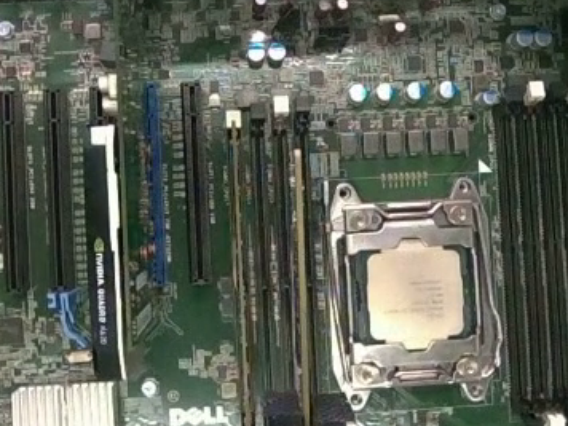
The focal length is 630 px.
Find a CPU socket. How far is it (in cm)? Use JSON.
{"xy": [415, 321], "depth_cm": 28.3}
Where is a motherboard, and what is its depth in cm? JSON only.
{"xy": [195, 209], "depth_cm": 28.5}
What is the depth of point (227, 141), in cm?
28.8
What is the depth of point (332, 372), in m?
0.286
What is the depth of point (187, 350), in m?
0.285
